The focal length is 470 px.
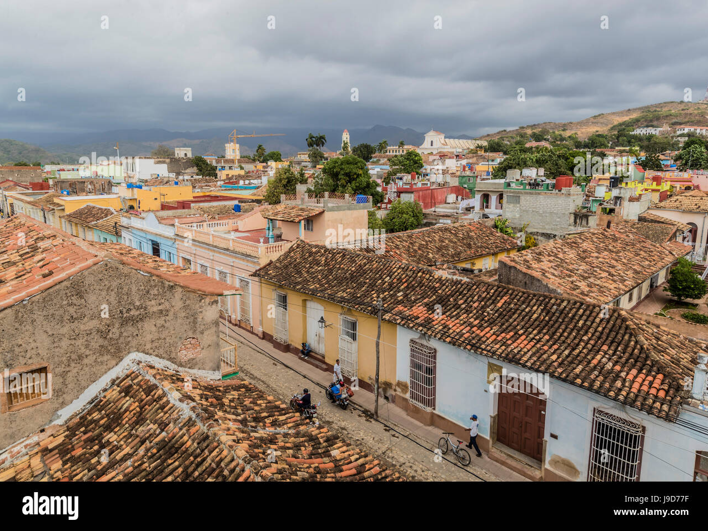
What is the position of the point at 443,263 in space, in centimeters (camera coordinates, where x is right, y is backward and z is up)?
(415, -2149, 9)

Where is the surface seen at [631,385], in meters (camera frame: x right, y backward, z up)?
(5.53, -9.28, -2.39)

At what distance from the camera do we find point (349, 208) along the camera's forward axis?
22.9 meters

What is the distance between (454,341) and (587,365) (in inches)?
124

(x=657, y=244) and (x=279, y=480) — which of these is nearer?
(x=279, y=480)

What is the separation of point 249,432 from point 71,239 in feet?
22.3

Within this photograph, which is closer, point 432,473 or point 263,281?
point 432,473

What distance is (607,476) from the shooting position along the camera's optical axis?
994 cm

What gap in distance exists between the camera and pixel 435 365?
1351 cm

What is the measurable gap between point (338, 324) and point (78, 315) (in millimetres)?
9941

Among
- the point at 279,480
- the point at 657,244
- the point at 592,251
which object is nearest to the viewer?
the point at 279,480

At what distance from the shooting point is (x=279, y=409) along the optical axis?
9.22 metres

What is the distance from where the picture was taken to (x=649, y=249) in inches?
855

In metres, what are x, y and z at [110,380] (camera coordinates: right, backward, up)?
(-4.43, -8.50, -2.09)

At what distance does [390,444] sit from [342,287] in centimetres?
563

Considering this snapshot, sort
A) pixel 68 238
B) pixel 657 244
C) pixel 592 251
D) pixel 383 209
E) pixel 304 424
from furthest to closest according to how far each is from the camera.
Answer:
1. pixel 383 209
2. pixel 657 244
3. pixel 592 251
4. pixel 68 238
5. pixel 304 424

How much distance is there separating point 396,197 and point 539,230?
16.6 m

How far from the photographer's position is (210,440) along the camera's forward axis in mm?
6843

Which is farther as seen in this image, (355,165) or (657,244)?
(355,165)

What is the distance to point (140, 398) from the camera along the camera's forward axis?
26.4 ft

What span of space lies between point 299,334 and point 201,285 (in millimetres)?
9687

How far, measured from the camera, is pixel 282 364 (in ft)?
62.0

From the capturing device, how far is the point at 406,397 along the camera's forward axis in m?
14.7
